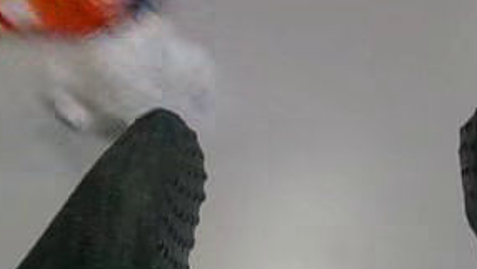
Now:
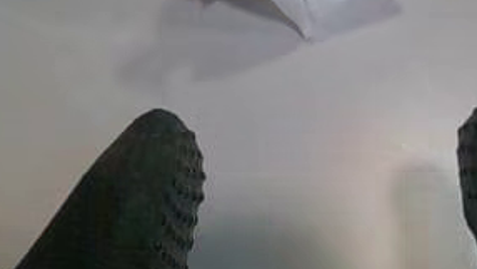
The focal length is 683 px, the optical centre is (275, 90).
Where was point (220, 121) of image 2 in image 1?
hidden
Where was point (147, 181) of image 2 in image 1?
on the gripper
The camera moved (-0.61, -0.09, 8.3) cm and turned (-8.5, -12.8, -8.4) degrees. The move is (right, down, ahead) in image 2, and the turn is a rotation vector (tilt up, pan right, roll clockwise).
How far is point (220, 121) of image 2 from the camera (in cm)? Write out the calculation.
Same point in image 1: hidden, so can't triangulate
Depth by eye: about 15.0 cm
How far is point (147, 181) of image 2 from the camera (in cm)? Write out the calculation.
Same point in image 1: it moves with the camera, so can't triangulate
Depth by eye: about 7.8 cm
